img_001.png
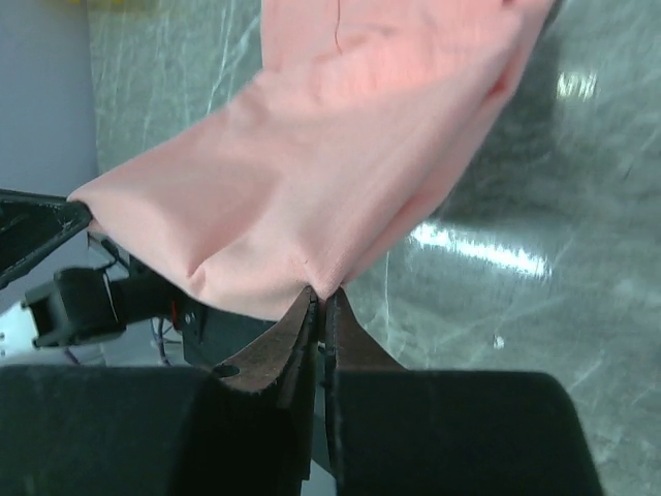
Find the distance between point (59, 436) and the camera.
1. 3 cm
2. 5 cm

1

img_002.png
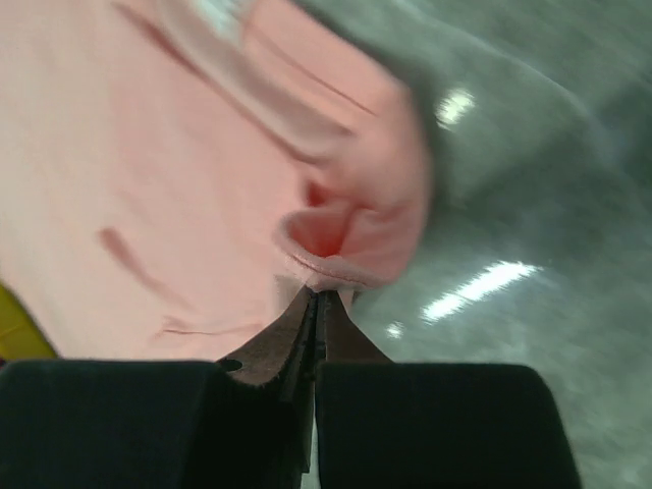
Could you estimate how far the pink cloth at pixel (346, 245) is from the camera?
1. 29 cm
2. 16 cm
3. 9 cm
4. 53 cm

2

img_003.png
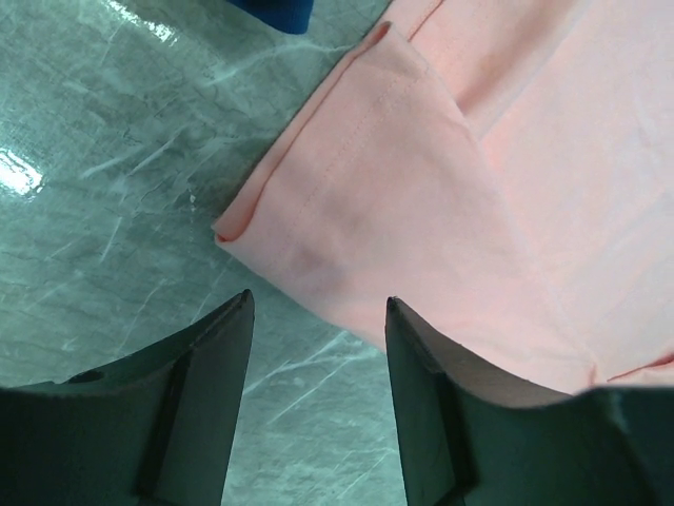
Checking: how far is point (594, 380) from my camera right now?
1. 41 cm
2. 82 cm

1

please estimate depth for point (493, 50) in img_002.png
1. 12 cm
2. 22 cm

1

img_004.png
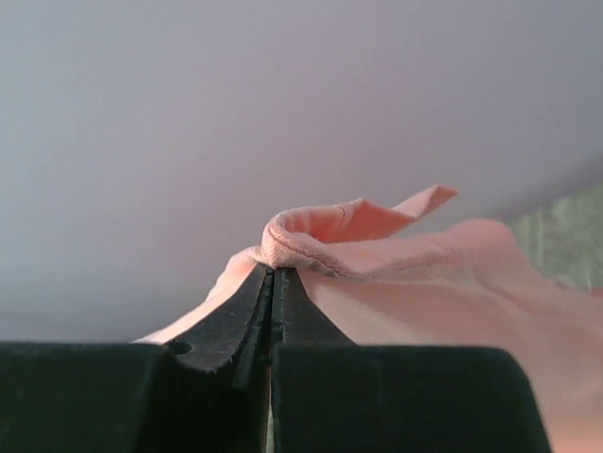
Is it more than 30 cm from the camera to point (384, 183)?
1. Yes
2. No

1

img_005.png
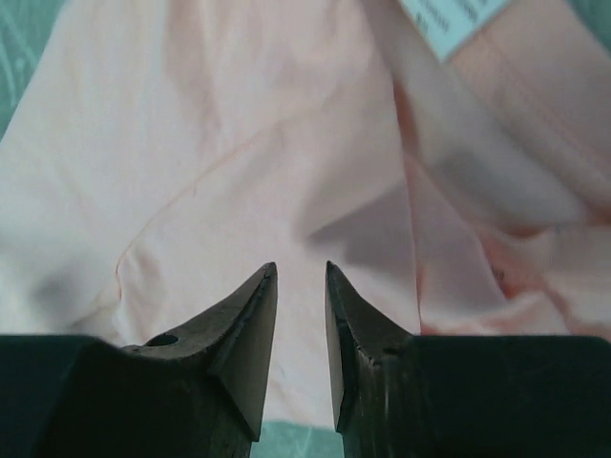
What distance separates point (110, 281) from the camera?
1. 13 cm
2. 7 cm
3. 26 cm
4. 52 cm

3

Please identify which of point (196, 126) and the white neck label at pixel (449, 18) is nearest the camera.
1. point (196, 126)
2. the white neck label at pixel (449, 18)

2

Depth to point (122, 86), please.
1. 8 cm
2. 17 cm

2

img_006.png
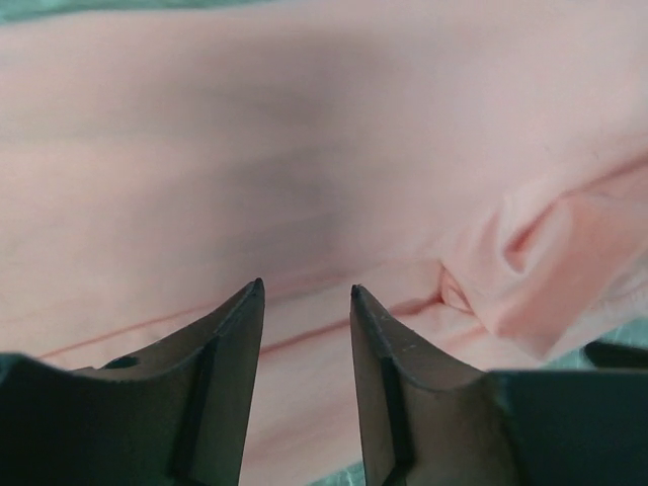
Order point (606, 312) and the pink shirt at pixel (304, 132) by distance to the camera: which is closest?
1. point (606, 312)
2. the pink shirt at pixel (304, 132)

2

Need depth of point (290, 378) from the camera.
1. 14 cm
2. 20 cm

2

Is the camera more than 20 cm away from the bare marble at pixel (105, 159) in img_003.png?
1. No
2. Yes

1

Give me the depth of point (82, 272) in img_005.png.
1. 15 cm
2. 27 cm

2

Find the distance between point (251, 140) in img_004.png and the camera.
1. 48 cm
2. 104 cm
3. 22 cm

1

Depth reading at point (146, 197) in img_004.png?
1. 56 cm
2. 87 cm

1

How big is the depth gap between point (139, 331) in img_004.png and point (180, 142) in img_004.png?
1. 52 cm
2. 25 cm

1

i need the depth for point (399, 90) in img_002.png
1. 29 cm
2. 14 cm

2

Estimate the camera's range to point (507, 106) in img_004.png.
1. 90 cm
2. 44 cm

2

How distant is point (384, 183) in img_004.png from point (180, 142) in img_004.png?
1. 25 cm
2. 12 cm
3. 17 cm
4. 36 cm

1

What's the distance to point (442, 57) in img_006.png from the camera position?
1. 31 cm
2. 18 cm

2

